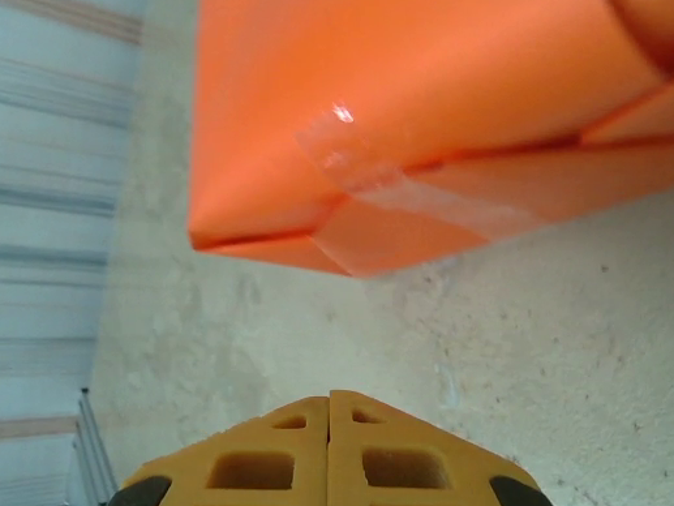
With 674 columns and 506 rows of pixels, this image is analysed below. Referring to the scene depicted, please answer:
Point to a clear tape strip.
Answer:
[398,204]

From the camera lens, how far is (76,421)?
69.6cm

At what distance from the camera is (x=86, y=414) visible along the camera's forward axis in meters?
0.645

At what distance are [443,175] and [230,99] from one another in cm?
6.9

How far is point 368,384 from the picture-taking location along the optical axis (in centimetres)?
19.9

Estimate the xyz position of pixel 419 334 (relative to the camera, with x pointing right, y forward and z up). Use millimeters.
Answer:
(28, 178, -28)

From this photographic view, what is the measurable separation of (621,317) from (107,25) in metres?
0.661

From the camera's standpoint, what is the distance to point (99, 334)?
0.621 meters

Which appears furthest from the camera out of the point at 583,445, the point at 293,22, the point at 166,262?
the point at 166,262

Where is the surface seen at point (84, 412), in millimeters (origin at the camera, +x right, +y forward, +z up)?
(-326, 662, -206)

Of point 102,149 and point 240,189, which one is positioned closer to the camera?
point 240,189

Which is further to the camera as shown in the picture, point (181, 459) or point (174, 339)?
point (174, 339)

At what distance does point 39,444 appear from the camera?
2.229ft

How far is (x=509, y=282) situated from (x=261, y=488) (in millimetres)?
100

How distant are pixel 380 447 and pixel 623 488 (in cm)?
8.1

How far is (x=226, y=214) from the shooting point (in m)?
0.141

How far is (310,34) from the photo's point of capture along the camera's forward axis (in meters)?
0.102

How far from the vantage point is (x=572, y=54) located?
2.51 inches
